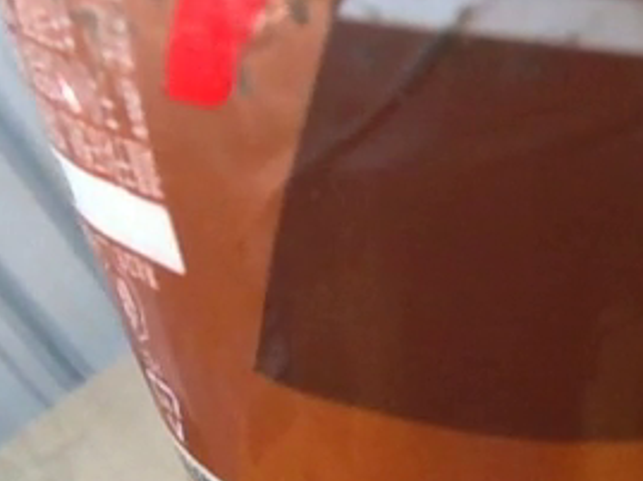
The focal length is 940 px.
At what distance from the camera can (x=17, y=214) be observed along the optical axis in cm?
75.7

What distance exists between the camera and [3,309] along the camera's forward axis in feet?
2.54

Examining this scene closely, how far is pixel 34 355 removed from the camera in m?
0.80

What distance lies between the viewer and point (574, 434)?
48mm

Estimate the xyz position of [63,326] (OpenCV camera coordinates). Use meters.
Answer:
(-0.208, 0.072, 0.801)

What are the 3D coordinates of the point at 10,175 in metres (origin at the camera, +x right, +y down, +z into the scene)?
(-0.229, -0.046, 0.746)

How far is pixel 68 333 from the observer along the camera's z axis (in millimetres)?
805

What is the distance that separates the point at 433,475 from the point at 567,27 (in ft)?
0.08

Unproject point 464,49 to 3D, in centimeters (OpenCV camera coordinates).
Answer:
(0.6, -0.8, 4.1)

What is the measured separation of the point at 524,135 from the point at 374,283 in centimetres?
1.1

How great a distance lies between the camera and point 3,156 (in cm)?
73.9

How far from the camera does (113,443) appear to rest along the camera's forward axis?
2.196ft

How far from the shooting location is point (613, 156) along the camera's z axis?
0.138 ft

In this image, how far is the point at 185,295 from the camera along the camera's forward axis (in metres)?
0.05

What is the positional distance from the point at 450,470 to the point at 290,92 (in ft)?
0.07

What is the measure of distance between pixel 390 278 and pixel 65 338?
79.2 cm
